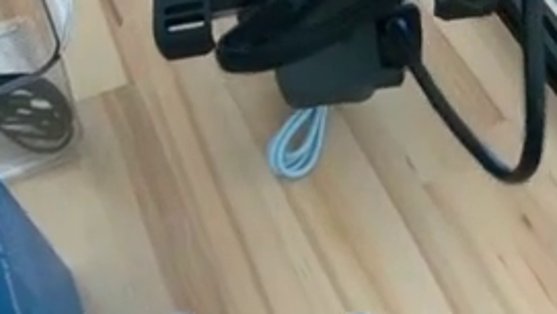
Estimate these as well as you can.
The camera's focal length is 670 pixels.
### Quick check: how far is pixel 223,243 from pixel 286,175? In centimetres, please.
About 5.8 cm, straight-line.

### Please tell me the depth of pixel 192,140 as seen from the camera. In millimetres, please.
Maybe 424 mm.

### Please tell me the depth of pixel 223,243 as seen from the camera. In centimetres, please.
About 38.9 cm.

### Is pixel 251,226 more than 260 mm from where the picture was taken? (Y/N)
Y.

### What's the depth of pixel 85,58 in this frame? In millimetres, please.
Maybe 456 mm.

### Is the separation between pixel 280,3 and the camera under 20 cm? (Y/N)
N.

